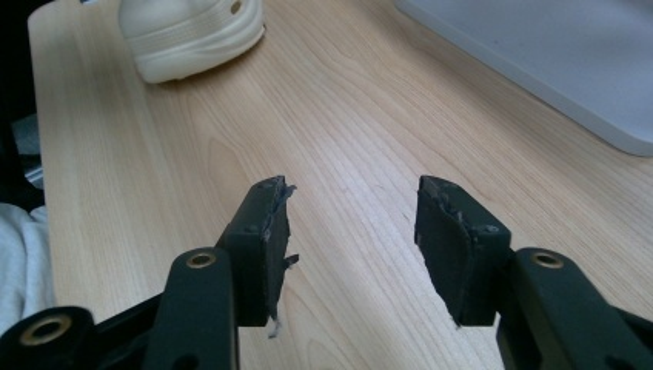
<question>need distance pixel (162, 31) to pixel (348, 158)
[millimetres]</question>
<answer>Best guess: 174 millimetres.</answer>
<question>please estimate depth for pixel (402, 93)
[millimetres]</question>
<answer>It's about 248 millimetres away.</answer>
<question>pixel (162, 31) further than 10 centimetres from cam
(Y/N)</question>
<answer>Y</answer>
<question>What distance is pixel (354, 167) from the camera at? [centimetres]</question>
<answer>Depth: 22.1 centimetres.</answer>
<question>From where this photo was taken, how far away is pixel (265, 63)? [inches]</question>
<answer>11.2 inches from the camera.</answer>
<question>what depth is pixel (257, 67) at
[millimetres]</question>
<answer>Estimated at 284 millimetres.</answer>
